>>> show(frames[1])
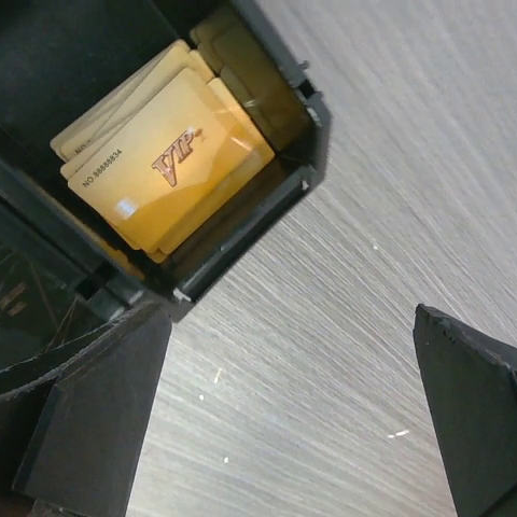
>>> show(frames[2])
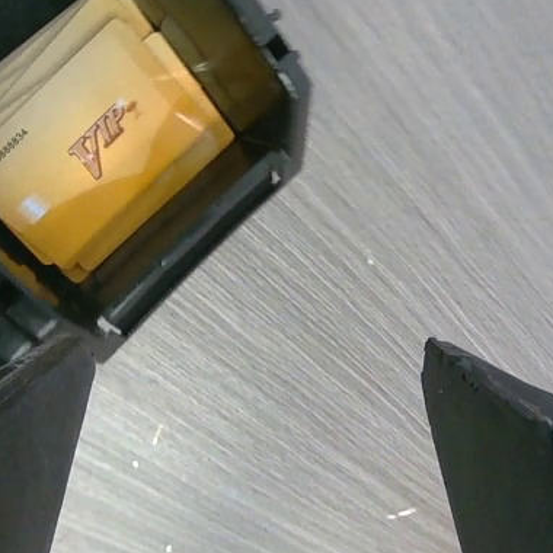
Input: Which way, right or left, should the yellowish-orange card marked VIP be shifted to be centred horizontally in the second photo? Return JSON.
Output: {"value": "right"}
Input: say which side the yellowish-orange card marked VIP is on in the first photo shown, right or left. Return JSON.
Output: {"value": "left"}
